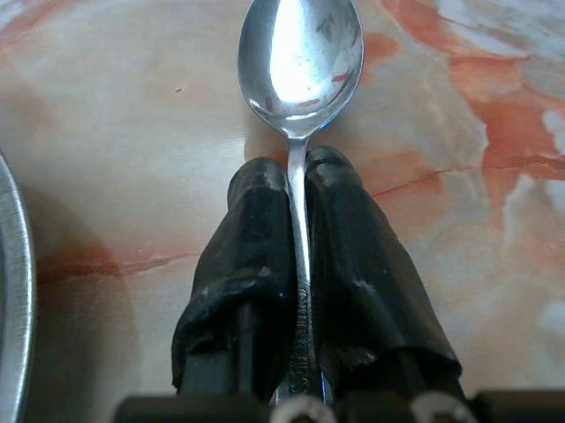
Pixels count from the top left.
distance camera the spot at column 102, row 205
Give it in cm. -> Close to 11.9 cm.
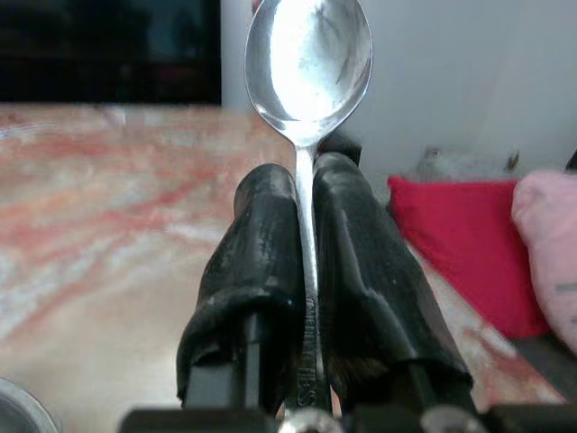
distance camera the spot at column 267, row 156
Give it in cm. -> Close to 58.9 cm.
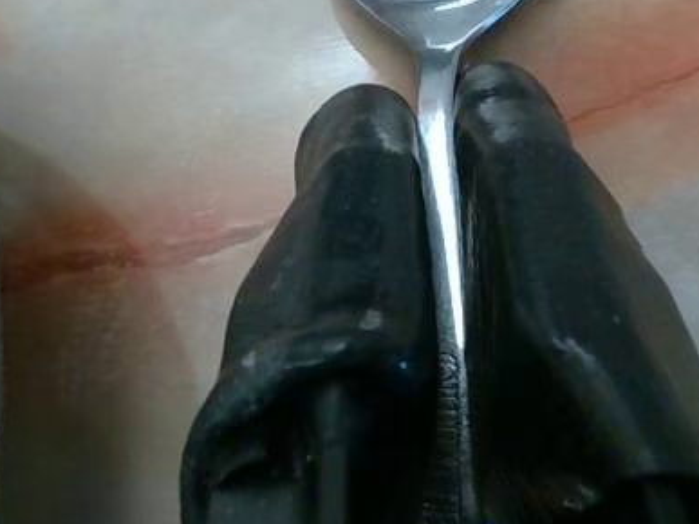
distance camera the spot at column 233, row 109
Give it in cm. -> Close to 11.3 cm.
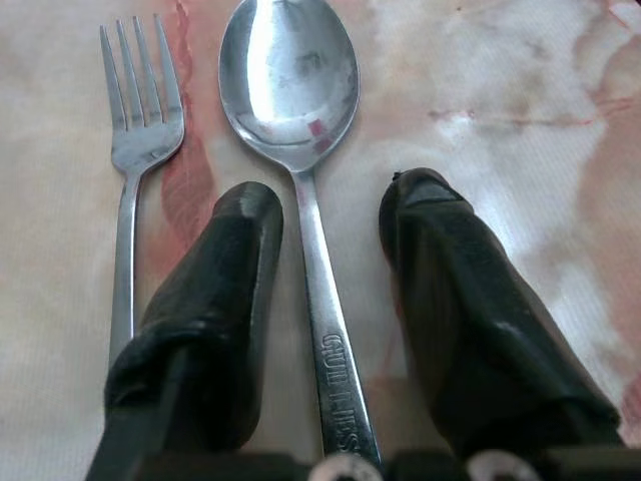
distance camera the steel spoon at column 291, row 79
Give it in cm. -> Close to 11.6 cm.
